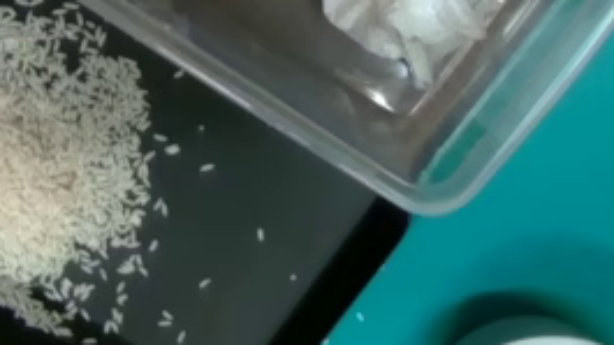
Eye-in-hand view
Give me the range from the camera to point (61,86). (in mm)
~362 millimetres
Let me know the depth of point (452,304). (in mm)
~387 millimetres
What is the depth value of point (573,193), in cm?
~36.9 centimetres
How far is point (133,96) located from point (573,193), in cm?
~22.0 centimetres
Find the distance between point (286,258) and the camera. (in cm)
~38.3 centimetres
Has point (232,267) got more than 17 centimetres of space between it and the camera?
yes
